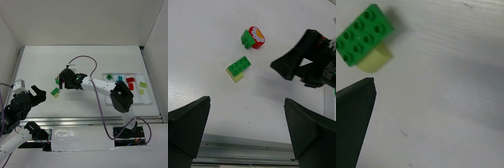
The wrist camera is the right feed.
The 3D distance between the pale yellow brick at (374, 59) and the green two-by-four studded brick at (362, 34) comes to 1.2 in.
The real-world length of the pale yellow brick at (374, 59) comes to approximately 1.4 in.
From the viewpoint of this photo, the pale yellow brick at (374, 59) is 9.8 in away.
